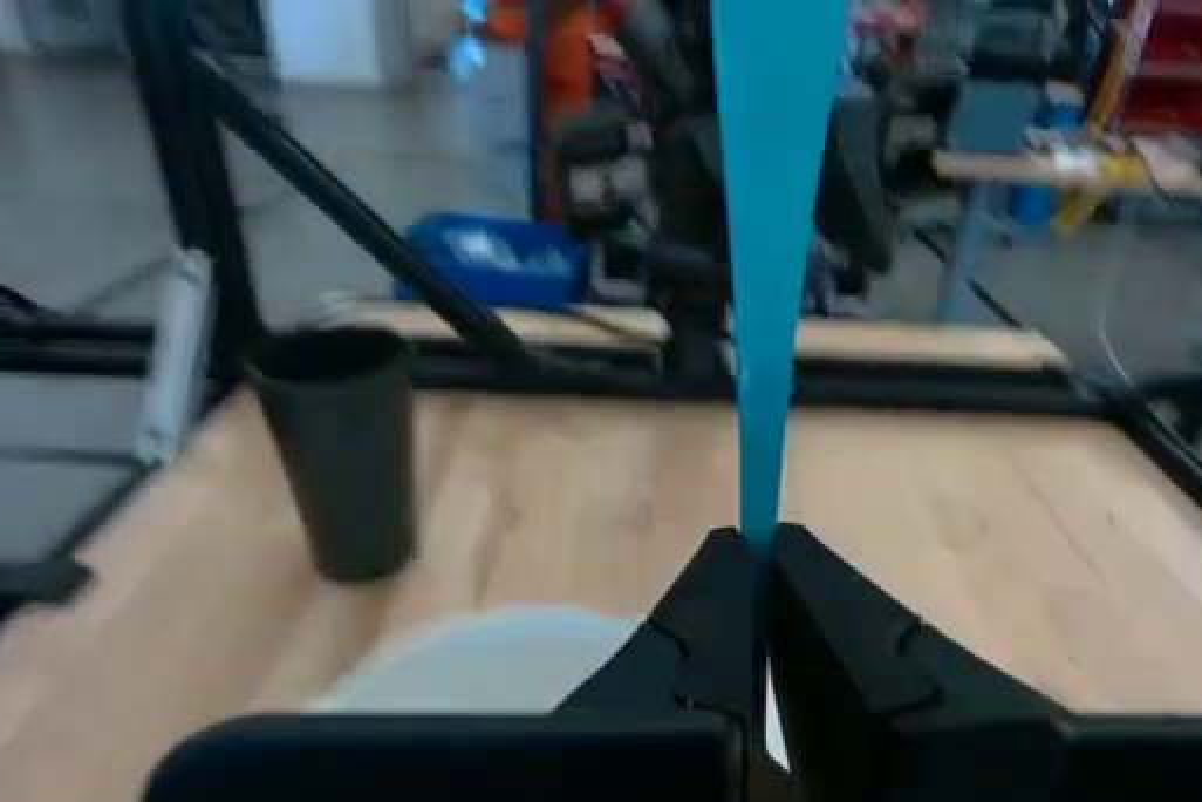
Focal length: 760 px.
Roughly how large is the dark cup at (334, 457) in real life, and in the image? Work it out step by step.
Physical size: about 13.3 cm
Opposite edges: (327, 332), (341, 580)
Size in the image = sqrt((341 - 327)^2 + (580 - 332)^2) = 248 px
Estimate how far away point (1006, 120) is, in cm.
202.5
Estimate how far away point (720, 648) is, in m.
0.068
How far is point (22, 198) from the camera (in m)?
3.290
